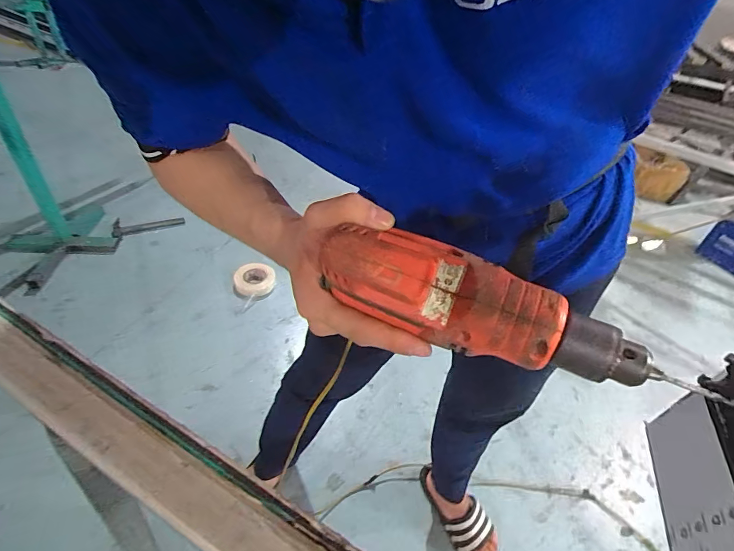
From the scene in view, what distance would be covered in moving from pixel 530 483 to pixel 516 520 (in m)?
0.12

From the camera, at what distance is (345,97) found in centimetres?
28.8

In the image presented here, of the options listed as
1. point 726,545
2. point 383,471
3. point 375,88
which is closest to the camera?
point 726,545

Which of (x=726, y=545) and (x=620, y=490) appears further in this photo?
(x=620, y=490)

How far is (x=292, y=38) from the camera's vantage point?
24.1cm

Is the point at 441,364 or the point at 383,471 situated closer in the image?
the point at 383,471

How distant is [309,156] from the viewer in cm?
43.3

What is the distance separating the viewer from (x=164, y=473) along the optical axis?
0.21 meters

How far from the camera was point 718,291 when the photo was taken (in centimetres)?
198.0

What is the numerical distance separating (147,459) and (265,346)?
47.18 inches

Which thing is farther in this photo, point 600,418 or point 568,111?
point 600,418

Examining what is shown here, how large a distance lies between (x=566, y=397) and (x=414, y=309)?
1.34m

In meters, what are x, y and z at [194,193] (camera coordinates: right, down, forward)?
(-0.173, -0.083, 0.393)

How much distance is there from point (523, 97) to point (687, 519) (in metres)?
0.28

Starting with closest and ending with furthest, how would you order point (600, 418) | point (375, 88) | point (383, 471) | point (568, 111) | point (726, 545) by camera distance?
point (726, 545) → point (375, 88) → point (568, 111) → point (383, 471) → point (600, 418)

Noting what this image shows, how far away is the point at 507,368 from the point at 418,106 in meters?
0.54

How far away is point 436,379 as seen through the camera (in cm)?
132.3

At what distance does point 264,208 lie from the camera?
0.35 m

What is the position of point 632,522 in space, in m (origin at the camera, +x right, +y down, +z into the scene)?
(0.721, 0.671, 1.065)

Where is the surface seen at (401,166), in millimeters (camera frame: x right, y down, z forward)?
(31, -100, 359)

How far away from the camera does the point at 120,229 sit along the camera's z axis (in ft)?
5.51

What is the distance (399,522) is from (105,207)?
1.69 metres

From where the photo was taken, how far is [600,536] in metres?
1.03
